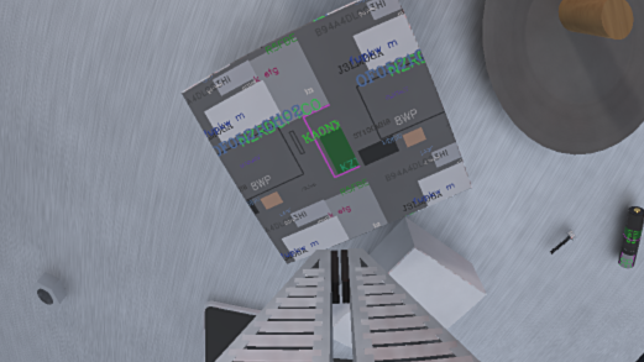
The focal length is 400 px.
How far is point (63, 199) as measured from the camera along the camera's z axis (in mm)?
343

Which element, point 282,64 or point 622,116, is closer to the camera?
point 282,64

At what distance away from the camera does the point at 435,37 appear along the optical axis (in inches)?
10.91

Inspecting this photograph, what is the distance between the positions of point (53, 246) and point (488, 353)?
0.52 metres

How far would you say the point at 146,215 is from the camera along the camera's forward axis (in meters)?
0.35

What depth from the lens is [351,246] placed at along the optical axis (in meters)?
0.35

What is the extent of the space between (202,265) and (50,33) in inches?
10.29

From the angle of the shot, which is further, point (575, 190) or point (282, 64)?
point (575, 190)

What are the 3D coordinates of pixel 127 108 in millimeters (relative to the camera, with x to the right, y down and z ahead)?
(-165, -62, 305)

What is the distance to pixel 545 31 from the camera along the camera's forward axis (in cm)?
26.5

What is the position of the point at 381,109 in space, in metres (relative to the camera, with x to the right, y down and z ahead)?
(0.035, -0.043, 0.233)

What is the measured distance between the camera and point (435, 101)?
0.23m

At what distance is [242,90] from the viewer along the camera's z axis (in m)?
0.23

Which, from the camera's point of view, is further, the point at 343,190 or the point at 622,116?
the point at 622,116

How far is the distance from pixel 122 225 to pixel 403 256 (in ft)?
0.87

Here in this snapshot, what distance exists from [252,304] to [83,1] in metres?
0.33

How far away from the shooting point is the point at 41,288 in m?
0.37
